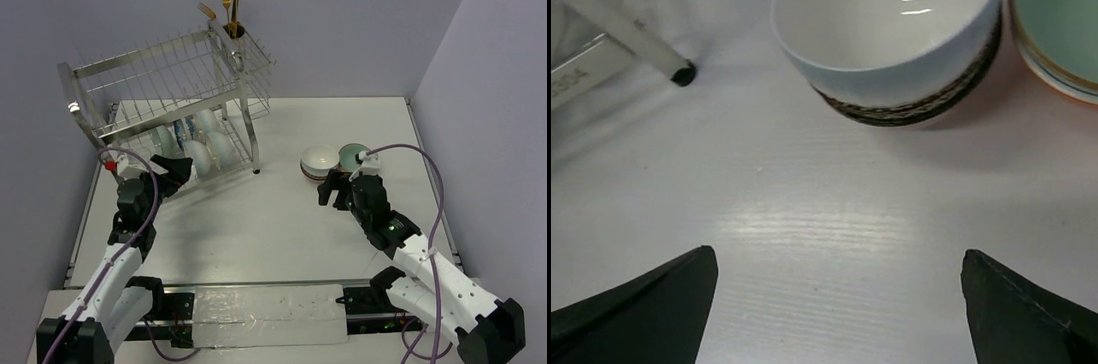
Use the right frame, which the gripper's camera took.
Q: What lateral correction lines the TCP up with the white bowl @ (889, 10)?
A: Measured left/right from the fingertips, the white bowl @ (889, 10) sits 25 mm right.
Q: How far away along the pointing direction is the white bowl @ (889, 10) from the gripper fingertips?
A: Moving straight along its axis, the tool tip reaches the level of the white bowl @ (889, 10) after 170 mm.
